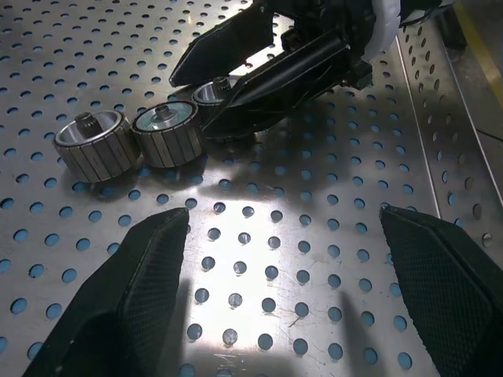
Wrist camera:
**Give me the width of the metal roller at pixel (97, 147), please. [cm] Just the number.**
3.5

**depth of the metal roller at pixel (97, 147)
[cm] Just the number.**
14.2

